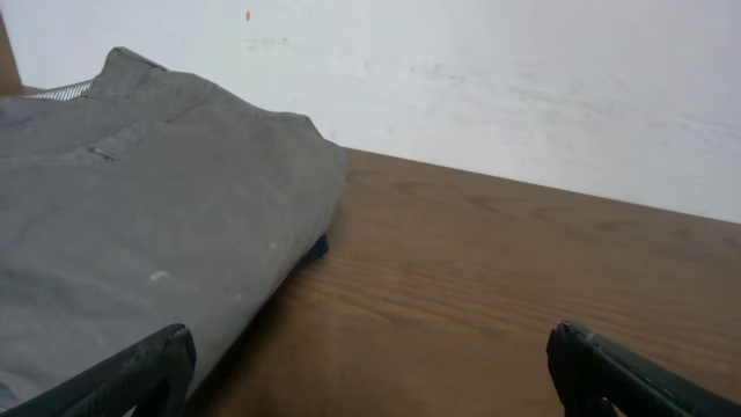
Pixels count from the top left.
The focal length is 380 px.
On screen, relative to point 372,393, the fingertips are higher.
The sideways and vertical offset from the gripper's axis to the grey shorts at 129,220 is 14 cm to the left and 3 cm down.
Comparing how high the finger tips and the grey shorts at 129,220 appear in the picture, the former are lower.
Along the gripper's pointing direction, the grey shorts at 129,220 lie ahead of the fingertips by 12 cm.
